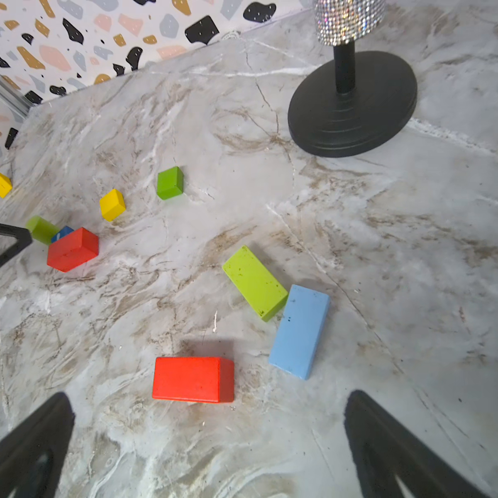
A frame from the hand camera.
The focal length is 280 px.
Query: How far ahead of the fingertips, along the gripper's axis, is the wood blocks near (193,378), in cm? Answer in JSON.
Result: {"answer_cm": 8.7}
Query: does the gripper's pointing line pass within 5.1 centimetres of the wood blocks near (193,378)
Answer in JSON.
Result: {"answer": false}
